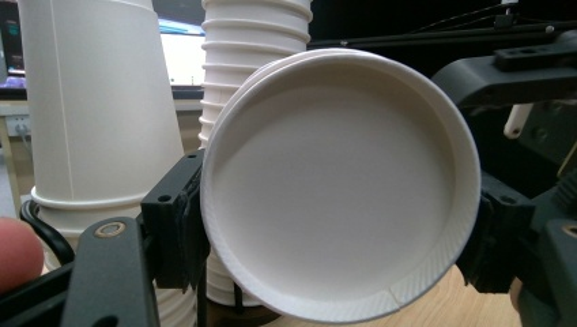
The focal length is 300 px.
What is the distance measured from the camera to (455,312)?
10.93 inches

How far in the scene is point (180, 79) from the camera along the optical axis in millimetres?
2063

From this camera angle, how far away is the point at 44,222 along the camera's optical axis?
148mm

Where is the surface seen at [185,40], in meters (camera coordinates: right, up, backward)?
(-0.708, 0.850, -2.028)

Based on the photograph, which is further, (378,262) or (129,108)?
(129,108)

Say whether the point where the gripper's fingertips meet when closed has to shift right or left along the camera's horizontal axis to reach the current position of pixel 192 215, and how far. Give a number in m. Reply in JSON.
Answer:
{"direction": "left", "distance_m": 0.036}

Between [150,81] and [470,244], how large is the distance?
6.50 inches

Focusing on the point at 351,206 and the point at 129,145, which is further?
the point at 129,145

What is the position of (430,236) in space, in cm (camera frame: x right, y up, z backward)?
(4.0, -2.1, -8.3)

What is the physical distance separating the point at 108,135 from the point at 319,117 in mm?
121

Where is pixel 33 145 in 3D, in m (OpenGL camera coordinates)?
(-0.134, 0.010, -0.153)

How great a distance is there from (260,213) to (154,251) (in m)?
0.029

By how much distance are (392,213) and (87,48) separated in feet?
0.508

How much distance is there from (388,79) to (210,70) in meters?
0.174

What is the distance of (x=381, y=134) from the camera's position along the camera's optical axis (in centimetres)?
8.1

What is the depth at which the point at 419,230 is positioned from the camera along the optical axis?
0.083 m

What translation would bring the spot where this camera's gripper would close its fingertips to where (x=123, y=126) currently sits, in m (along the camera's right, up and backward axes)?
(-0.095, 0.027, -0.039)

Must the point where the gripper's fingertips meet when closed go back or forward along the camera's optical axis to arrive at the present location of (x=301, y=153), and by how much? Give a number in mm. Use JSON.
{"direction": "back", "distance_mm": 32}

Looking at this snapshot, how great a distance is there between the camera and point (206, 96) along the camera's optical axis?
22.9 cm

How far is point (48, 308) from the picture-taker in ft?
0.201

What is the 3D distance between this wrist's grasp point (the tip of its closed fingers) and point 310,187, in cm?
3.1

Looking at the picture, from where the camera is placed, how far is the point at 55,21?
0.138 m

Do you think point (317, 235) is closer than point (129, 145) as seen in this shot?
Yes

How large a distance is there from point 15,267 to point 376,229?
86 millimetres

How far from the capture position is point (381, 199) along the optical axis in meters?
0.083
